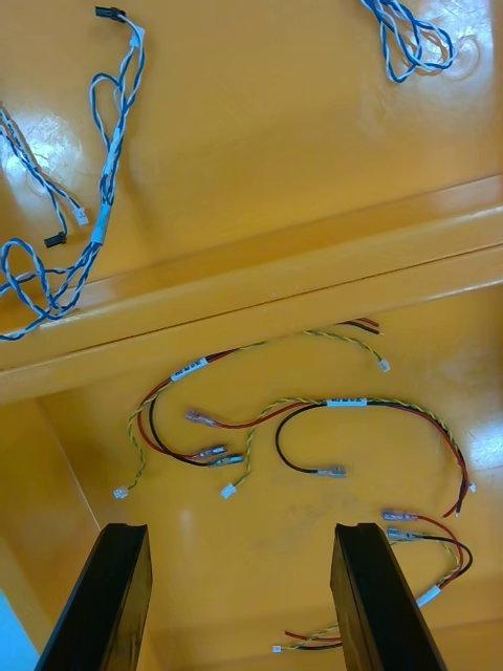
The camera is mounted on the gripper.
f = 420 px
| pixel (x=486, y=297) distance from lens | 22.3cm |
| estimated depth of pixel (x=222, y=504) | 26.8cm |
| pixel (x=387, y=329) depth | 23.0cm |
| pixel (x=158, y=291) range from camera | 16.2cm |
